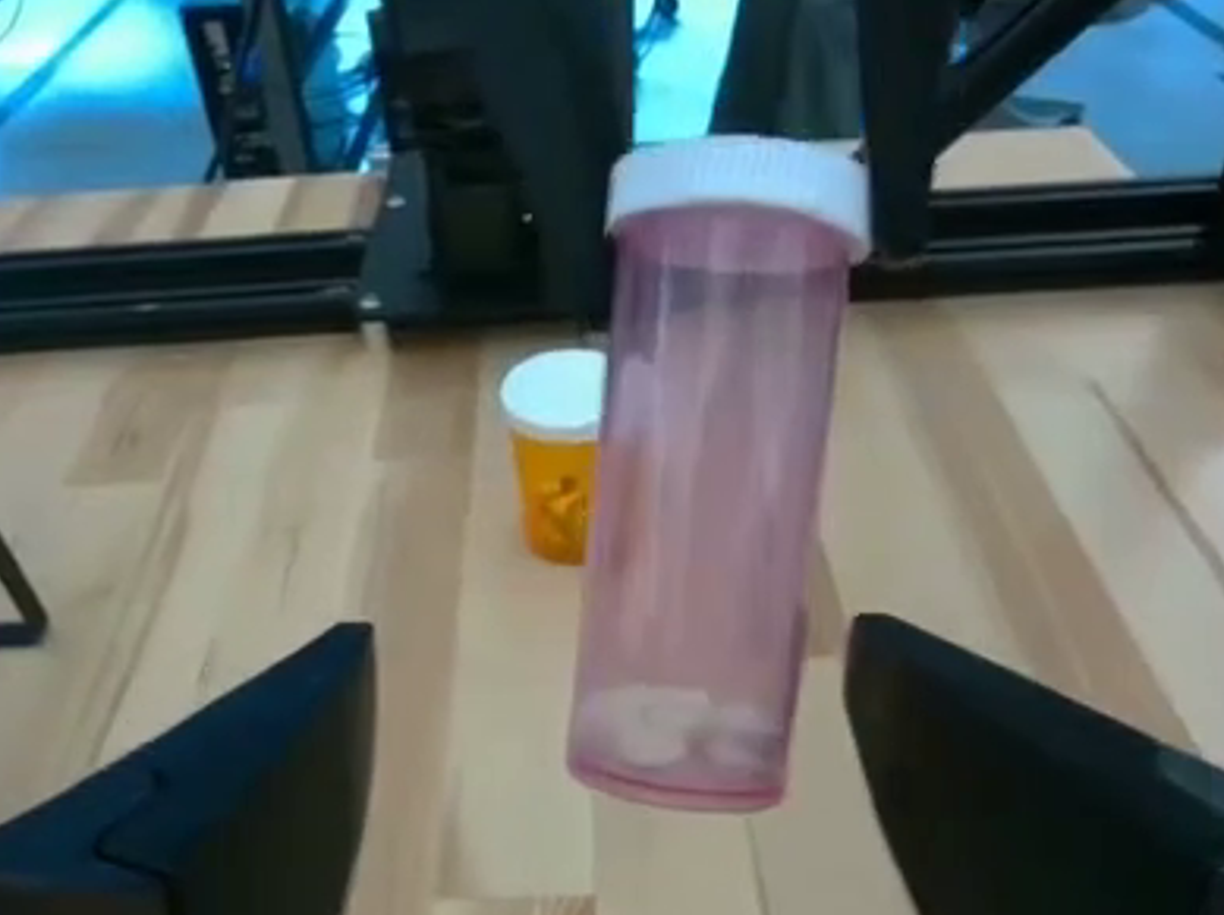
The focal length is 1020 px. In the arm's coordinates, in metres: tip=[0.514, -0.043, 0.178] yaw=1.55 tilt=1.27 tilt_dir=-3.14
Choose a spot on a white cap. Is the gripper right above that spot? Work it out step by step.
White cap: at (741, 190)
Spot straight below the gripper: (611, 665)
Offset right in the image ≈ 0.014 m
Offset up in the image ≈ 0.015 m
Image right, in the arm's axes = (cos(yaw), sin(yaw)) = (cos(1.55), sin(1.55)) = (0.021, 1.000)
Image up, in the arm's axes = (-sin(yaw), cos(yaw)) = (-1.000, 0.021)
Move = offset right × image right + offset up × image up = 0.014 × (0.021, 1.000) + 0.015 × (-1.000, 0.021) = (-0.015, 0.014) m
New position = tip + move = (0.514, -0.043) + (-0.015, 0.014) = (0.499, -0.029) m
Distance to move = √((-0.015)² + 0.014²) = 0.021 m
Lined up (within 0.02 m)? 0.021 ≥ 0.02, so no
